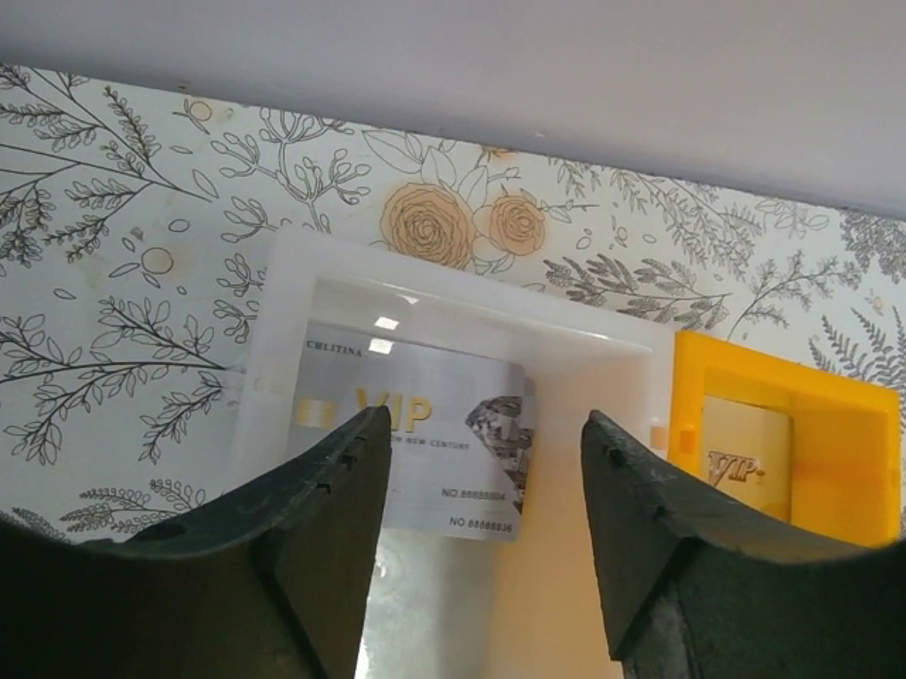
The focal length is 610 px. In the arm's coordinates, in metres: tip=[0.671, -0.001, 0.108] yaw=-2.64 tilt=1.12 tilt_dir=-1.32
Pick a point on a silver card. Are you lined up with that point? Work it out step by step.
Silver card: at (440, 410)
Going straight down, the gripper lands at: (380, 435)
Offset right in the picture: about 0.014 m
Offset up in the picture: about 0.008 m
Picture right, in the arm's axes = (cos(yaw), sin(yaw)) = (cos(-2.64), sin(-2.64)) = (-0.877, -0.481)
Picture up, in the arm's axes = (-sin(yaw), cos(yaw)) = (0.481, -0.877)
Move = offset right * picture right + offset up * picture up = 0.014 * (-0.877, -0.481) + 0.008 * (0.481, -0.877) = (-0.008, -0.014) m
Goal = tip + move = (0.671, -0.001) + (-0.008, -0.014) = (0.663, -0.015) m
Length of the move = sqrt((-0.008)^2 + (-0.014)^2) = 0.016 m
Lined up (within 0.02 m)? 0.016 < 0.02, so yes
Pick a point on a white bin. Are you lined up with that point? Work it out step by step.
White bin: at (312, 269)
Going straight down, the gripper lands at: (380, 435)
Offset right in the picture: about -0.043 m
Offset up in the picture: about 0.035 m
Picture right, in the arm's axes = (cos(yaw), sin(yaw)) = (cos(-2.64), sin(-2.64)) = (-0.877, -0.481)
Picture up, in the arm's axes = (-sin(yaw), cos(yaw)) = (0.481, -0.877)
Move = offset right * picture right + offset up * picture up = -0.043 * (-0.877, -0.481) + 0.035 * (0.481, -0.877) = (0.055, -0.010) m
Goal = tip + move = (0.671, -0.001) + (0.055, -0.010) = (0.726, -0.011) m
Length of the move = sqrt(0.055^2 + (-0.010)^2) = 0.056 m
Lined up (within 0.02 m)? 0.056 >= 0.02, so no
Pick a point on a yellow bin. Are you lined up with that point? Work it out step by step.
Yellow bin: at (852, 453)
Going straight down, the gripper lands at: (380, 435)
Offset right in the picture: about 0.173 m
Offset up in the picture: about -0.006 m
Picture right, in the arm's axes = (cos(yaw), sin(yaw)) = (cos(-2.64), sin(-2.64)) = (-0.877, -0.481)
Picture up, in the arm's axes = (-sin(yaw), cos(yaw)) = (0.481, -0.877)
Move = offset right * picture right + offset up * picture up = 0.173 * (-0.877, -0.481) + (-0.006) * (0.481, -0.877) = (-0.155, -0.078) m
Goal = tip + move = (0.671, -0.001) + (-0.155, -0.078) = (0.516, -0.079) m
Length of the move = sqrt((-0.155)^2 + (-0.078)^2) = 0.174 m
Lined up (within 0.02 m)? 0.174 >= 0.02, so no
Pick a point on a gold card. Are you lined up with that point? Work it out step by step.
Gold card: at (748, 453)
Going straight down, the gripper lands at: (380, 435)
Offset right in the picture: about 0.141 m
Offset up in the picture: about -0.005 m
Picture right, in the arm's axes = (cos(yaw), sin(yaw)) = (cos(-2.64), sin(-2.64)) = (-0.877, -0.481)
Picture up, in the arm's axes = (-sin(yaw), cos(yaw)) = (0.481, -0.877)
Move = offset right * picture right + offset up * picture up = 0.141 * (-0.877, -0.481) + (-0.005) * (0.481, -0.877) = (-0.126, -0.063) m
Goal = tip + move = (0.671, -0.001) + (-0.126, -0.063) = (0.545, -0.064) m
Length of the move = sqrt((-0.126)^2 + (-0.063)^2) = 0.141 m
Lined up (within 0.02 m)? 0.141 >= 0.02, so no
